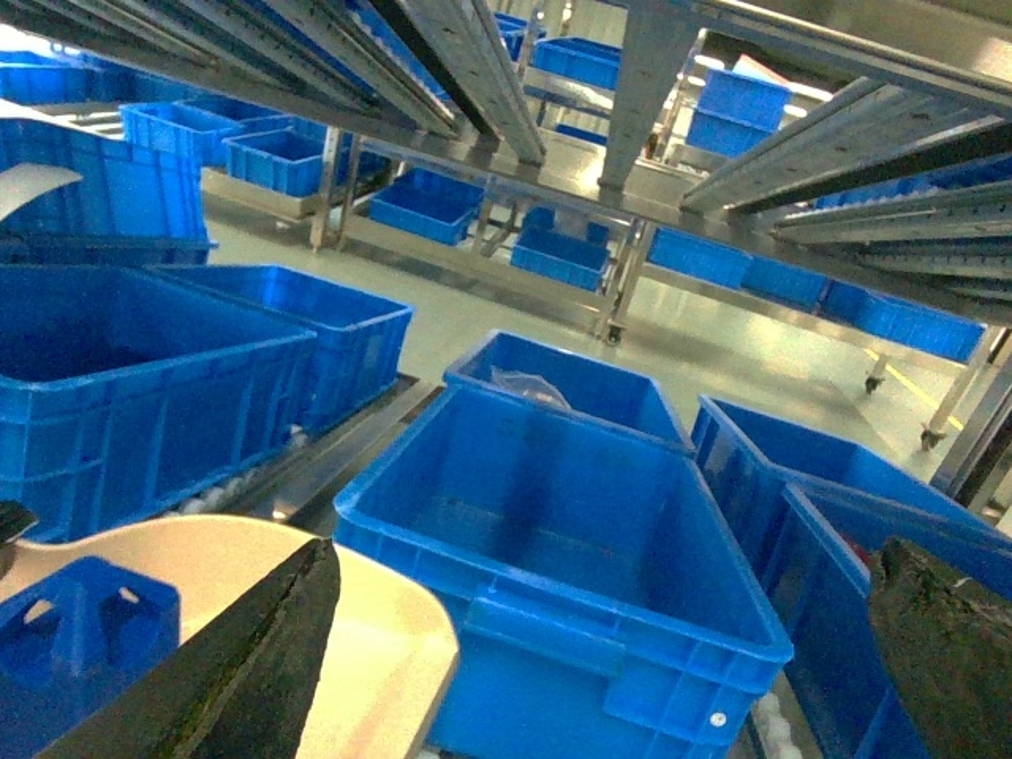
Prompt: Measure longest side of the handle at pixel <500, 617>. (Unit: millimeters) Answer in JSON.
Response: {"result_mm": 101}

